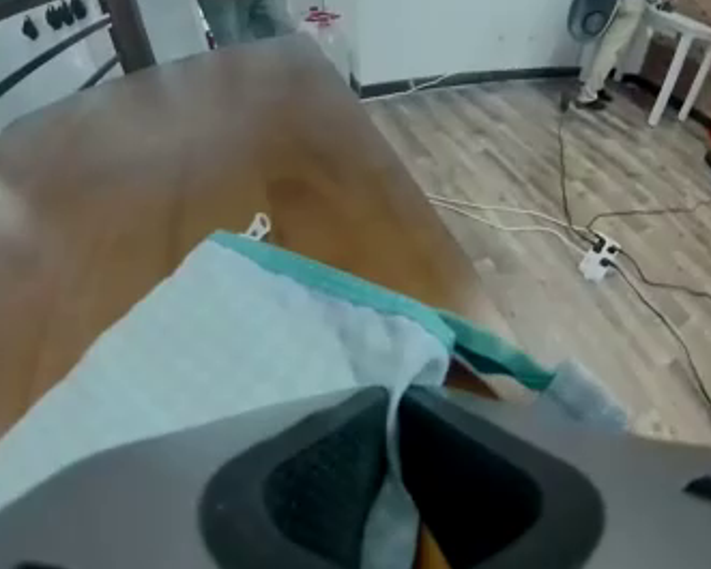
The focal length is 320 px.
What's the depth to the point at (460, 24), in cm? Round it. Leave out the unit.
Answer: 149
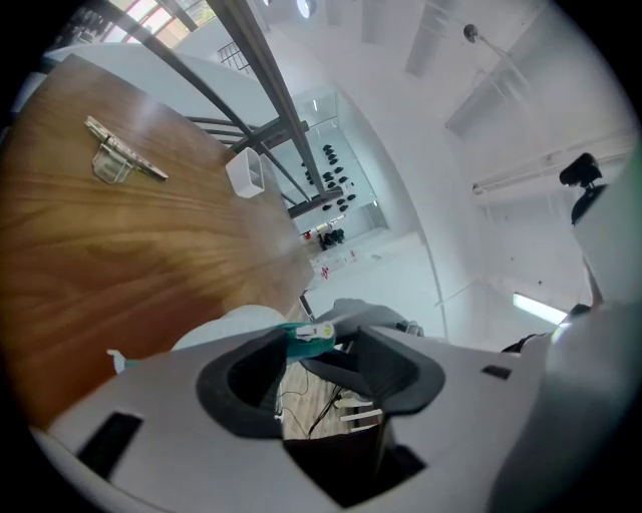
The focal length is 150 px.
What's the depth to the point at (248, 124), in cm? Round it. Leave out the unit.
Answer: 166
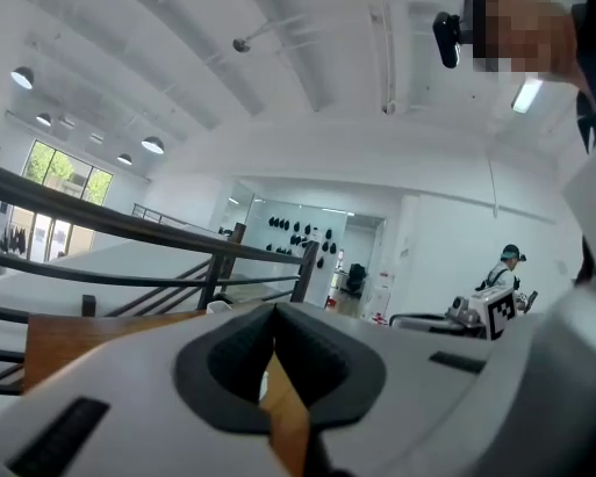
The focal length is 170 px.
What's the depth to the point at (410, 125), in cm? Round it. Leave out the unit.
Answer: 200
